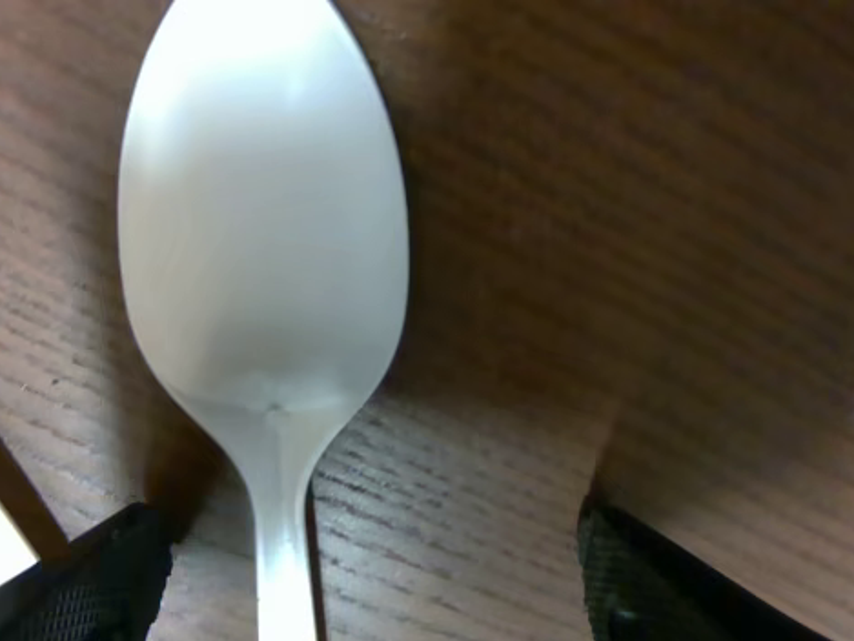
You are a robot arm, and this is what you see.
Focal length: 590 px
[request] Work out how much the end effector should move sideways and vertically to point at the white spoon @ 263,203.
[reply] 1.2 centimetres left / 5.4 centimetres up
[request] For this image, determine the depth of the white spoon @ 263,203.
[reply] 7.4 centimetres
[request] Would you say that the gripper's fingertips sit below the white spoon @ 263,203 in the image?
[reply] yes
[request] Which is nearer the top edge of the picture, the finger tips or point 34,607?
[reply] the finger tips
